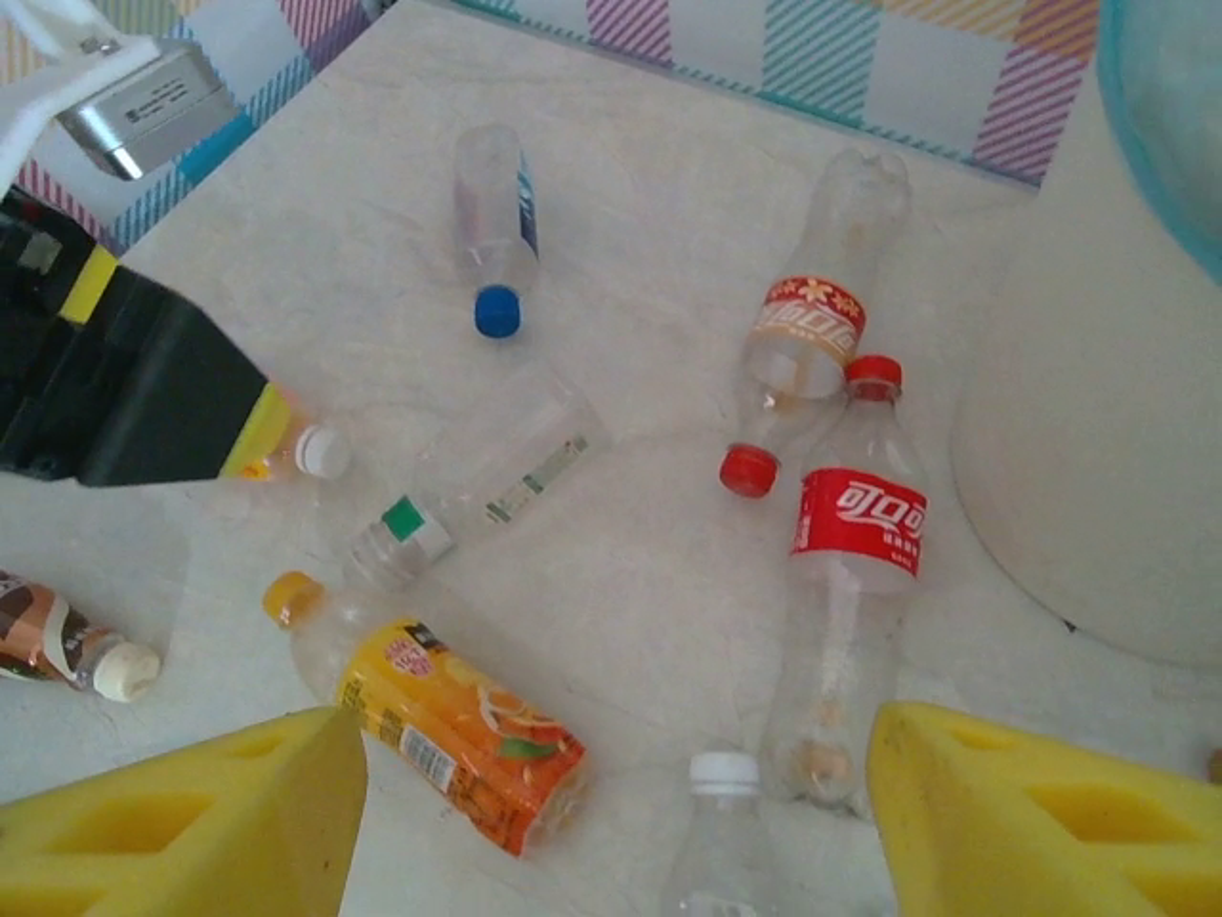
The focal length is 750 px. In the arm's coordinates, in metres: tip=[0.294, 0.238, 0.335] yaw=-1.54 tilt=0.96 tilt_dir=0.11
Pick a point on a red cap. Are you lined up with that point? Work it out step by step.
Red cap: at (749, 467)
Where the gripper would land if it went straight down: (687, 836)
Gap right in the picture: about 0.047 m
Gap up in the picture: about 0.181 m
Picture right, in the arm's axes = (cos(yaw), sin(yaw)) = (cos(-1.54), sin(-1.54)) = (0.031, -1.000)
Picture up, in the arm's axes = (-sin(yaw), cos(yaw)) = (1.000, 0.031)
Move = gap right * picture right + gap up * picture up = 0.047 * (0.031, -1.000) + 0.181 * (1.000, 0.031) = (0.182, -0.041) m
New position = tip + move = (0.294, 0.238) + (0.182, -0.041) = (0.476, 0.197) m
Length of the move = sqrt(0.182^2 + (-0.041)^2) = 0.187 m
Lined up (within 0.02 m)? 0.187 >= 0.02, so no
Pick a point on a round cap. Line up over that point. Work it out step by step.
Round cap: at (499, 306)
Where the gripper would land if it went straight down: (687, 836)
Gap right in the picture: about -0.101 m
Gap up in the picture: about 0.313 m
Picture right, in the arm's axes = (cos(yaw), sin(yaw)) = (cos(-1.54), sin(-1.54)) = (0.031, -1.000)
Picture up, in the arm's axes = (-sin(yaw), cos(yaw)) = (1.000, 0.031)
Move = gap right * picture right + gap up * picture up = -0.101 * (0.031, -1.000) + 0.313 * (1.000, 0.031) = (0.310, 0.111) m
New position = tip + move = (0.294, 0.238) + (0.310, 0.111) = (0.604, 0.349) m
Length of the move = sqrt(0.310^2 + 0.111^2) = 0.329 m
Lined up to begin with (within 0.02 m)? 0.329 >= 0.02, so no
